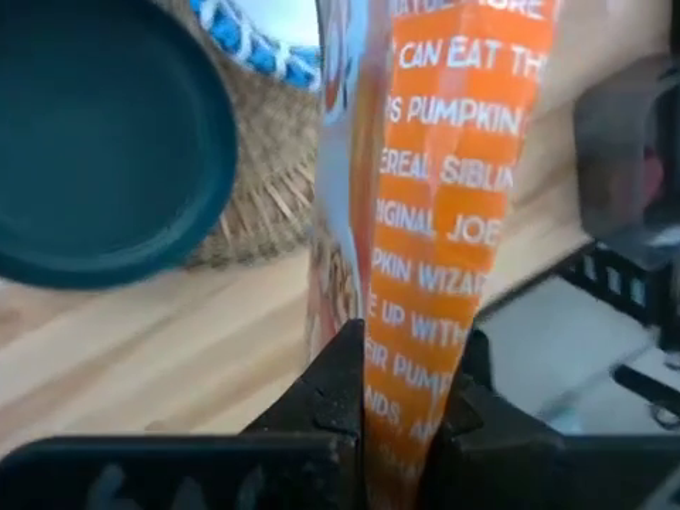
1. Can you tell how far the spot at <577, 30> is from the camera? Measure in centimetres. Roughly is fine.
43 centimetres.
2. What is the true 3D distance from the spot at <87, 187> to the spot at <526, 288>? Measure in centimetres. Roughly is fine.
47 centimetres.
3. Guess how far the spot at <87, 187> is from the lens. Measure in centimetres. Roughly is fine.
31 centimetres.
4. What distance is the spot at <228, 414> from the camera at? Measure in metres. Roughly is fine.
0.44 metres.
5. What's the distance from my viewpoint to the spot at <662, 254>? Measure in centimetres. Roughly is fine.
49 centimetres.
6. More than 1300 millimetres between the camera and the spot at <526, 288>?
No.
